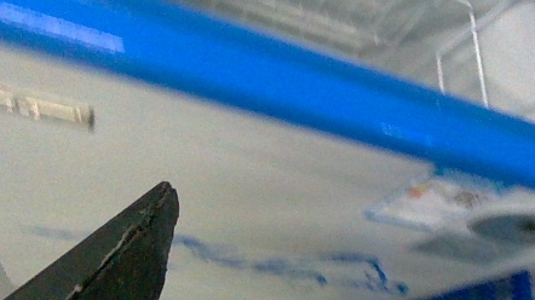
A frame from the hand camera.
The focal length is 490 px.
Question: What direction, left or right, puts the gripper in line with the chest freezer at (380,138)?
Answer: right

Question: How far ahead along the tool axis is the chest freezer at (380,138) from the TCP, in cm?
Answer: 11.2

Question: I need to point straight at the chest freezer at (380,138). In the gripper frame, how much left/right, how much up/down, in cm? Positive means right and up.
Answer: 1.8, -6.0

